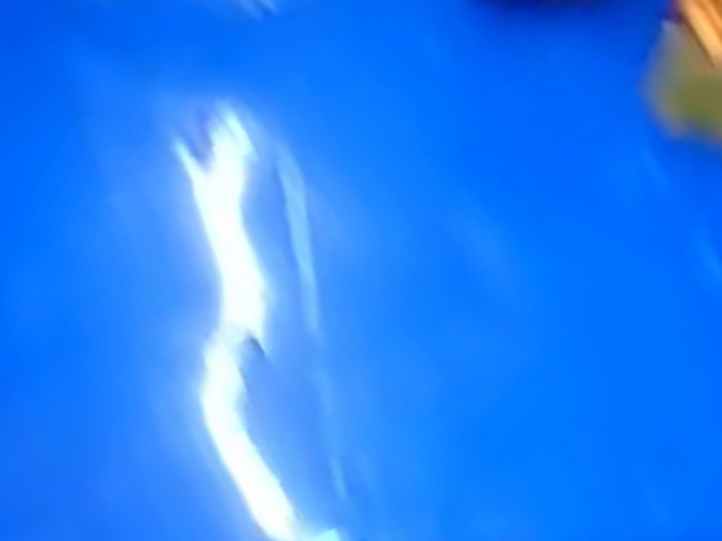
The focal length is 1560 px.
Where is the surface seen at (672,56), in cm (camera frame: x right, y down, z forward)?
(8.9, -6.2, 45.7)

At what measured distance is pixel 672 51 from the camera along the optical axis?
1.499ft

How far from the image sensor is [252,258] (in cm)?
42.7

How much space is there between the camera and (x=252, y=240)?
43.0 centimetres

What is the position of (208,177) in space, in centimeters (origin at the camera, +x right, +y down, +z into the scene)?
(-4.3, -2.7, 44.0)

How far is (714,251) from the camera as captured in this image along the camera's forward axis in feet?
1.475

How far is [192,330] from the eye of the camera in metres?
0.413

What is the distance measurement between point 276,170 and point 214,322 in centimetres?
5.2

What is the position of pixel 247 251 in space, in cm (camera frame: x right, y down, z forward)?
(-3.1, -0.5, 42.9)

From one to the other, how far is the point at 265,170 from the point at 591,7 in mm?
121

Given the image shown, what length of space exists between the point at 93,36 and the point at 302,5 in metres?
0.065

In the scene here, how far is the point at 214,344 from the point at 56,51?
0.373ft

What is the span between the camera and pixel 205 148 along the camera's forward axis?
0.446m

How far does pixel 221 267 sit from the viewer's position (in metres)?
0.425

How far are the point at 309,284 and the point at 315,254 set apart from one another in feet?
0.033

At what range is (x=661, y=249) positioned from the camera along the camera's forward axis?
1.467 ft

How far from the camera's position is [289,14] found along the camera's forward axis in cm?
47.9

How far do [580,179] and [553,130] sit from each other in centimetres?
1.8
